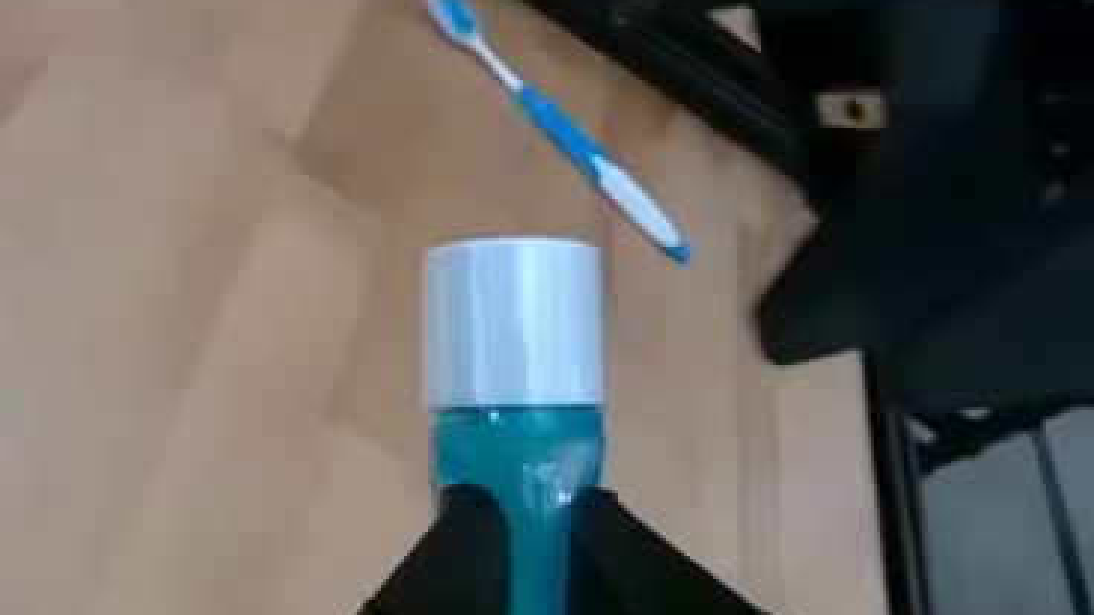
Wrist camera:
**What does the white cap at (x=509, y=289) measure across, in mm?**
20 mm

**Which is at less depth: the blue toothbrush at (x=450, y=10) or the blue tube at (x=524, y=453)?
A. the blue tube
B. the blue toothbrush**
A. the blue tube

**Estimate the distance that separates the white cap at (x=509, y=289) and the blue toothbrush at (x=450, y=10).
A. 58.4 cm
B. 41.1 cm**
B. 41.1 cm

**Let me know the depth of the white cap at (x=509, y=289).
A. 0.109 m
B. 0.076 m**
A. 0.109 m

